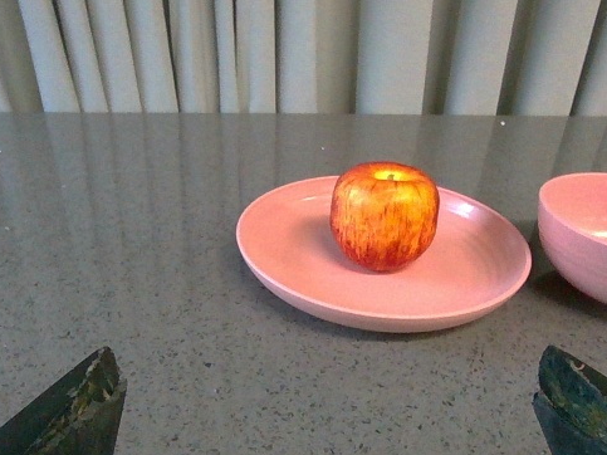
(1) Depth estimate for the plate at 288,259, please.
[1] 19.4 centimeters [2] 34.3 centimeters
Solution: 2
